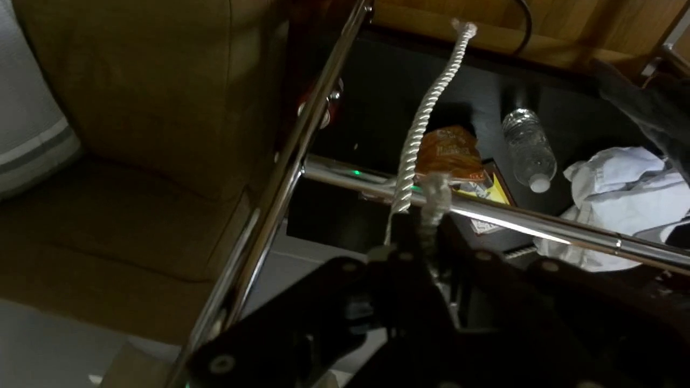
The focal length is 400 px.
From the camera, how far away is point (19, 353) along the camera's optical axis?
941mm

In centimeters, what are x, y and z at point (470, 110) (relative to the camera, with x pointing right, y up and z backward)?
(23.2, 16.0, -74.8)

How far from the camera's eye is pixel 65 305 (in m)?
0.79

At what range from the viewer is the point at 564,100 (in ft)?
2.31

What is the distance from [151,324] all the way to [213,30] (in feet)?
2.05

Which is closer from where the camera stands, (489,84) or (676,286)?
(489,84)

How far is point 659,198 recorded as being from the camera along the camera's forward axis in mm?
734

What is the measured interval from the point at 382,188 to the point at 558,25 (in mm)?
962

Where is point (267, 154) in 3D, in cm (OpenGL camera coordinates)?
(-24.3, 12.2, -119.8)

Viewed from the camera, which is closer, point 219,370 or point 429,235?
point 219,370

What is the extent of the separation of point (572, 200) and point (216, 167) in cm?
77.8

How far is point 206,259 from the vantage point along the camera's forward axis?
910 millimetres

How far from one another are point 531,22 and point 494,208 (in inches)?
35.05

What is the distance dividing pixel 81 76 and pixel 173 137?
0.21 m

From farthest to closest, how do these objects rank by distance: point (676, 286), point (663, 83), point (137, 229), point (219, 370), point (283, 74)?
point (676, 286), point (283, 74), point (137, 229), point (663, 83), point (219, 370)

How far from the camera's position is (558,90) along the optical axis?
69.6 cm

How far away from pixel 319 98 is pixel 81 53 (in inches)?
24.23

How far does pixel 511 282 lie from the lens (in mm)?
106

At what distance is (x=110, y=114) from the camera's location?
866mm

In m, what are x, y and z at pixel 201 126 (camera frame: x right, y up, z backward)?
(-0.309, 0.145, -0.835)

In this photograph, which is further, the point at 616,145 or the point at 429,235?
the point at 616,145

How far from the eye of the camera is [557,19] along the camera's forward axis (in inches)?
40.51

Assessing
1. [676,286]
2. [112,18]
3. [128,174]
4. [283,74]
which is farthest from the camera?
[676,286]
